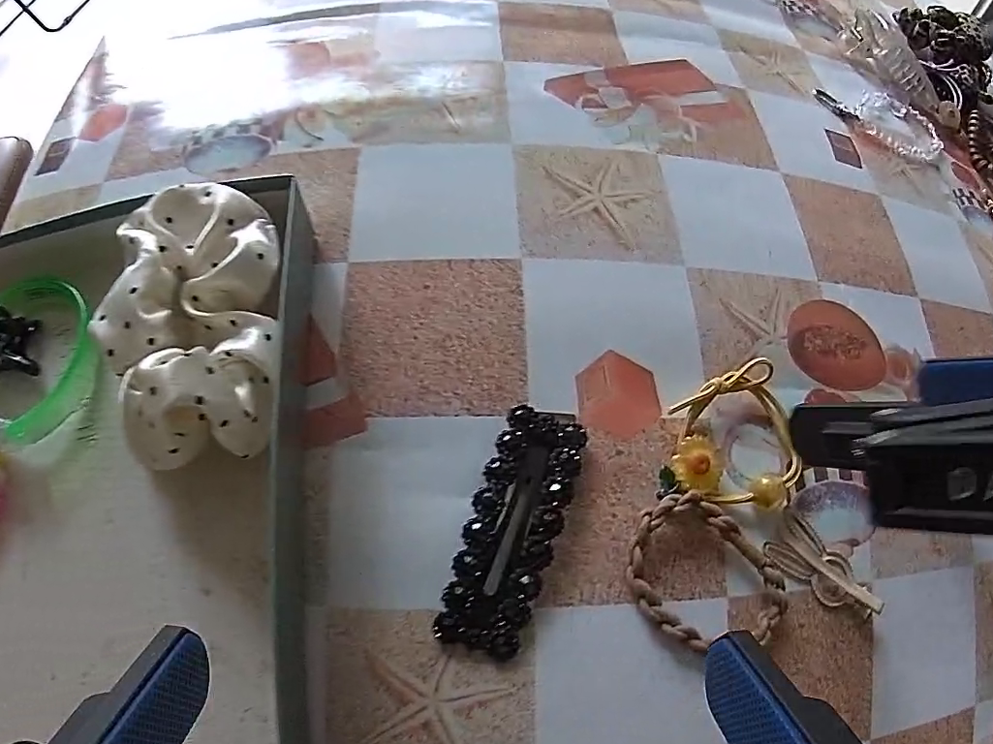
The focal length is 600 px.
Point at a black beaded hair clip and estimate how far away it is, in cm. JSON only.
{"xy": [514, 526], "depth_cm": 18.4}
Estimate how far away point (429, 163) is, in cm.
23.2
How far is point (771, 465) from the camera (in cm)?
19.6
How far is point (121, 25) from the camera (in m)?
0.275
